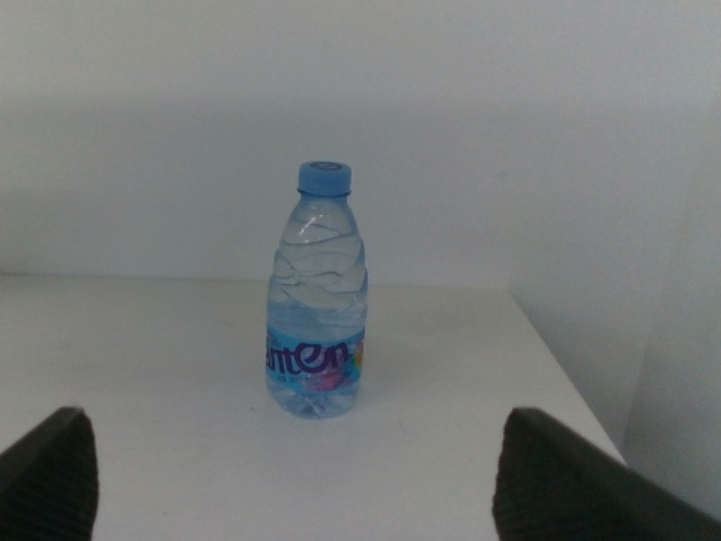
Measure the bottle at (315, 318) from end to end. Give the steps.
True size ≈ 16.8 cm
Endpoints: (310, 416), (324, 163)
Size in pixels = √((324 − 310)² + (416 − 163)²) = 253 px
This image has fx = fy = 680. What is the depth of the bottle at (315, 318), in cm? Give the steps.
Distance from the camera = focal length × true size / size in pixels = 680 × 16.8 / 253 = 45.2 cm
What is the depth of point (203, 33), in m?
0.59
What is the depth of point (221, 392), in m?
0.49
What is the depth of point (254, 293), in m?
0.65
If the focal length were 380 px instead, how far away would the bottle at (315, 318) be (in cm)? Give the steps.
Distance from the camera = focal length × true size / size in pixels = 380 × 16.8 / 253 = 25.2 cm
